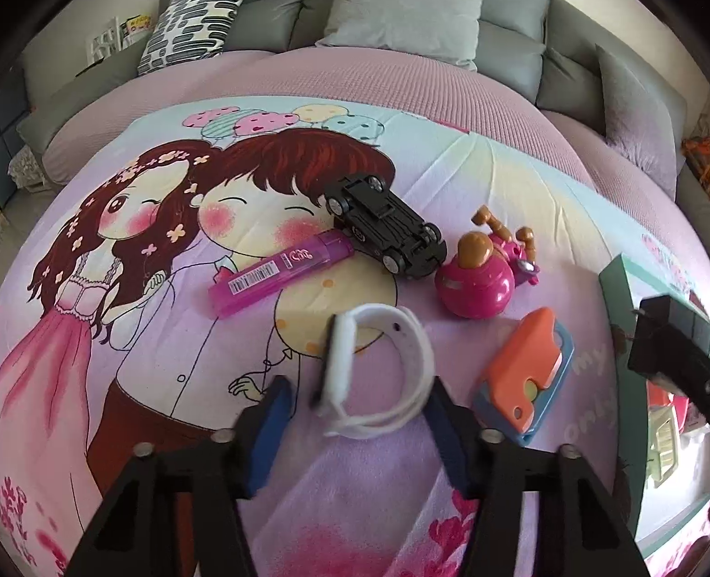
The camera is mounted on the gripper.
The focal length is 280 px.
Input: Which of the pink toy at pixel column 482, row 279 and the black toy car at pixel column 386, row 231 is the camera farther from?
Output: the black toy car
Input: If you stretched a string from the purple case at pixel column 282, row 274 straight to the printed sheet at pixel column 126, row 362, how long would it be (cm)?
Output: 10.1 centimetres
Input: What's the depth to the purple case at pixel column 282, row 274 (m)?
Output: 0.140 metres
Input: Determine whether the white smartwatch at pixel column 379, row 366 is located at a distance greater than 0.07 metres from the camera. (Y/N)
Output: Y
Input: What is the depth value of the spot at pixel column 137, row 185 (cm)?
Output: 17.4 centimetres
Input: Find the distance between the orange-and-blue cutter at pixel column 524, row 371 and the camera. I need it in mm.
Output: 110 millimetres
